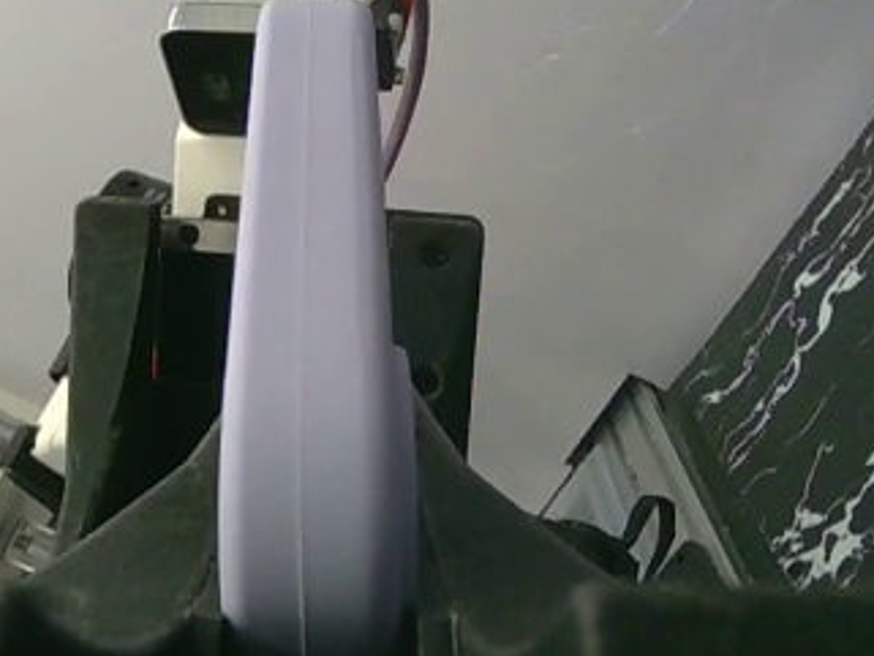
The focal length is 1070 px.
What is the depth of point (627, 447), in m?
0.835
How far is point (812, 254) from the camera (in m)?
0.721
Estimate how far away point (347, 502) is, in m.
0.068
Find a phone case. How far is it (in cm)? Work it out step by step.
Location: (314, 412)
Opposite edges: (221, 449), (415, 449)
Span in pixels = 415 - 221 = 194 px
Actual span: about 1.3 cm
Distance = focal length * actual span / span in pixels = 1070 * 1.3 / 194 = 7.2 cm
